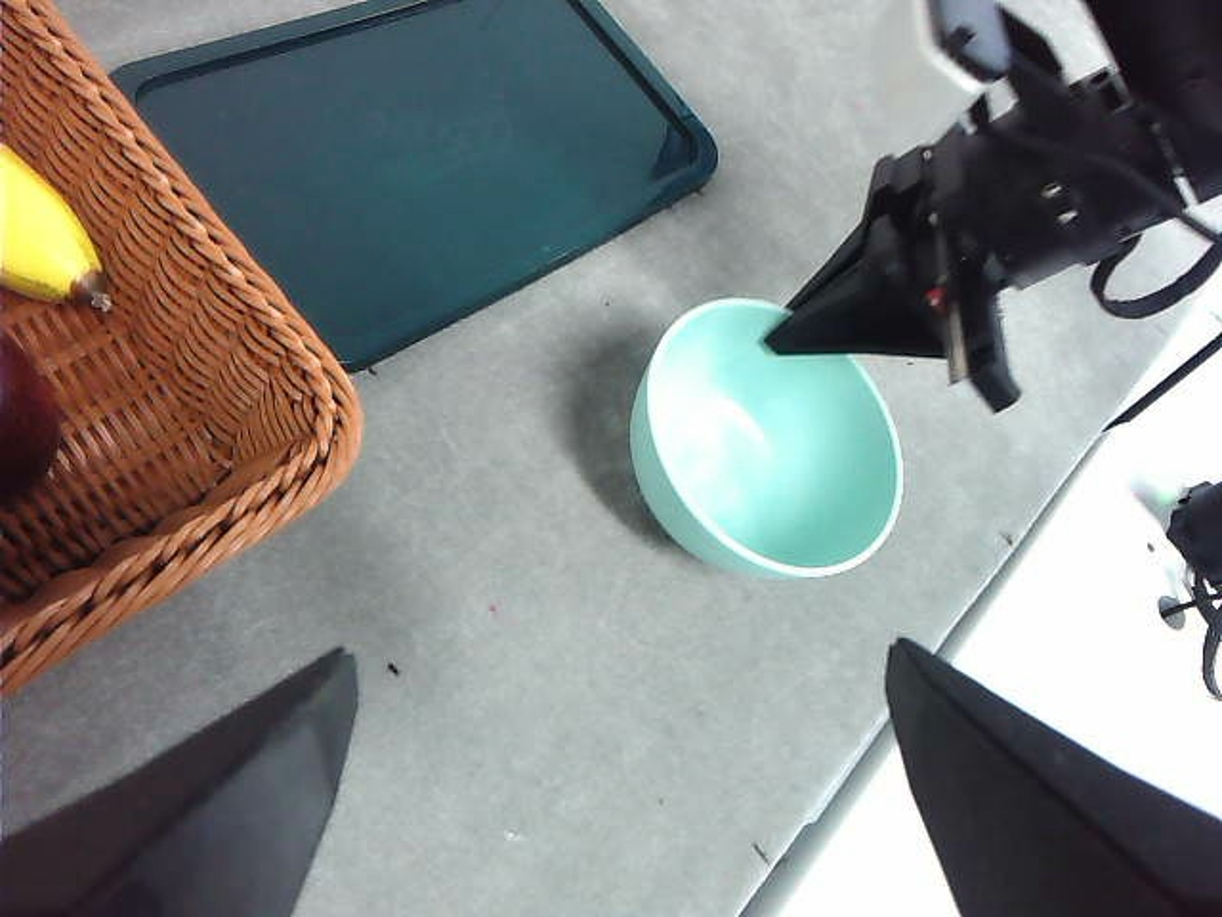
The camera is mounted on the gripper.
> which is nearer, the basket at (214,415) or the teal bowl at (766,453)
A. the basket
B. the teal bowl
A
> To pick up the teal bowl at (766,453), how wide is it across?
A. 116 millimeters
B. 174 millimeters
A
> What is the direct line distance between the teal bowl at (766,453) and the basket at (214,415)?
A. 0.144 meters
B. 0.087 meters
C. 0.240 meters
C
